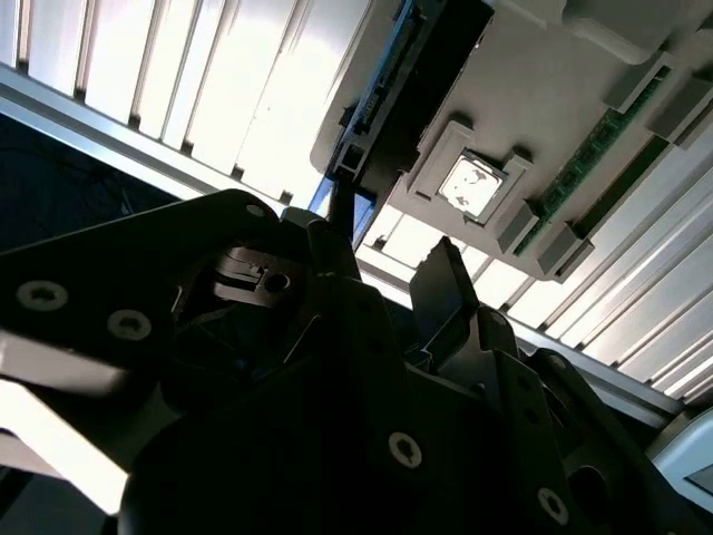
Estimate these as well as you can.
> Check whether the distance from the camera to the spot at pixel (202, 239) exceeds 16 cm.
No.
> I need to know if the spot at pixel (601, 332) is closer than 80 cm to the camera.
Yes.
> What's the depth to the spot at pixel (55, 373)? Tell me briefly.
Its depth is about 6.1 cm.
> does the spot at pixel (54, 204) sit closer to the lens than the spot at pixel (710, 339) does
No.
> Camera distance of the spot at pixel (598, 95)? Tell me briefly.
It's 26.8 cm away.
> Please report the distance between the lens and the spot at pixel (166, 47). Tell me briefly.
It's roughly 28.6 cm from the lens.
